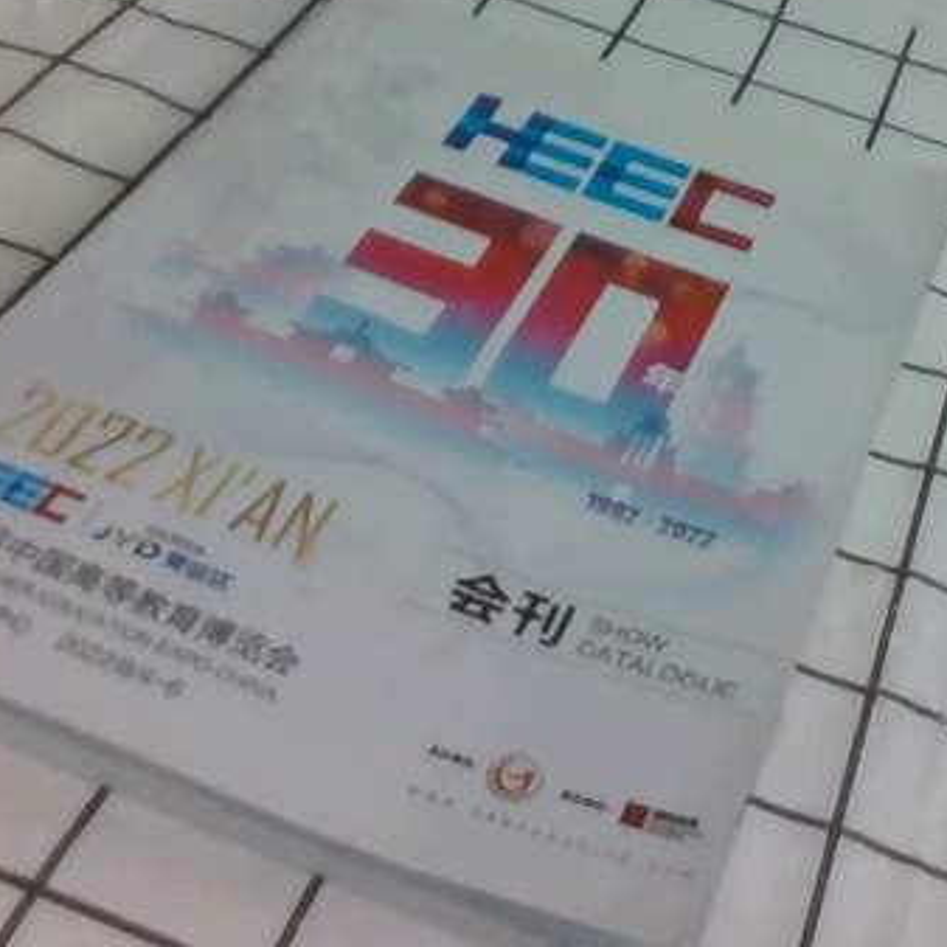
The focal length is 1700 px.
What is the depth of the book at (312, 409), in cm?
43.0
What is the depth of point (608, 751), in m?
0.371
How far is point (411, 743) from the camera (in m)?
0.363
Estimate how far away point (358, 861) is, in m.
0.346
